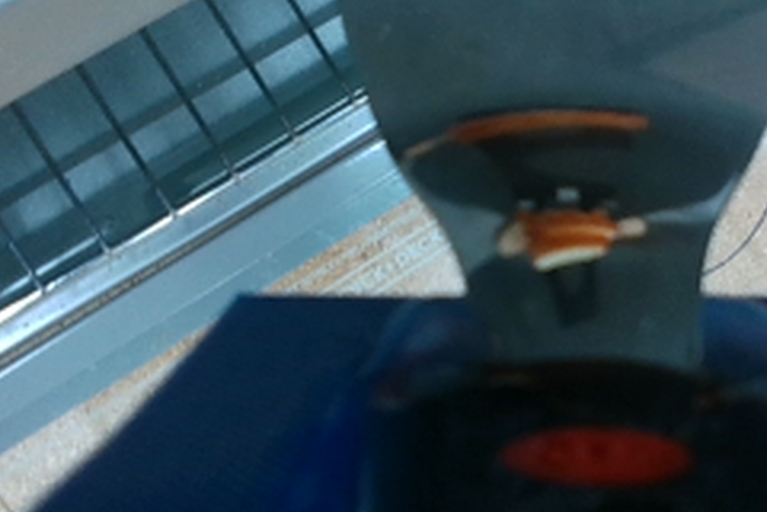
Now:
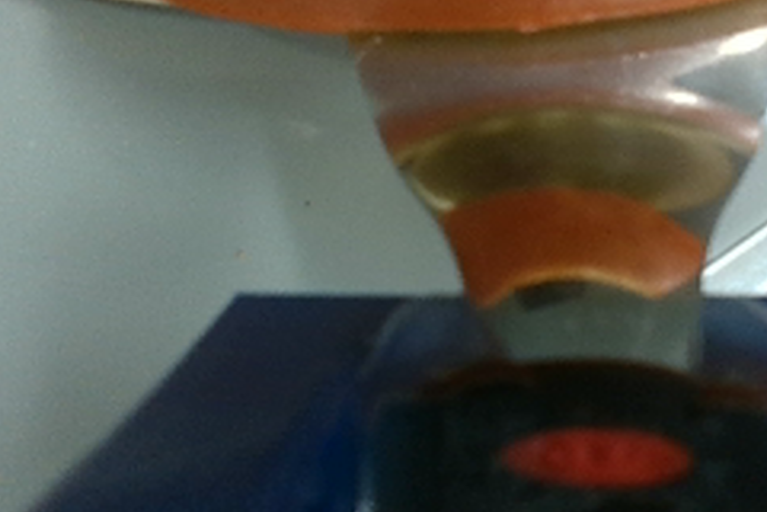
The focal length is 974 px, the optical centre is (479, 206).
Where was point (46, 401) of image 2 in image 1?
out of view
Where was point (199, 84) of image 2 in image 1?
out of view
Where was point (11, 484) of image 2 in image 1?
out of view
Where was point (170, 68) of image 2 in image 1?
out of view
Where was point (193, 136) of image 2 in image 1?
out of view
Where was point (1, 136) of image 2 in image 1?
out of view
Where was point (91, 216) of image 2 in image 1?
out of view
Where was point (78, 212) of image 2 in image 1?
out of view
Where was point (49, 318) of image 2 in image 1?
out of view
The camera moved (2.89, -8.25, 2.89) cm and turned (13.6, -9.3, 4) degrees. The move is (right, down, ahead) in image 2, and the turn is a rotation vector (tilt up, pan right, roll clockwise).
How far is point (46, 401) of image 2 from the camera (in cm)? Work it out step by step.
Match in image 1: out of view, so can't triangulate
Depth by eye ≈ 13.6 cm
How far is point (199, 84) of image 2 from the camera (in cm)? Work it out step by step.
Match in image 1: out of view, so can't triangulate
Depth by eye ≈ 14.9 cm
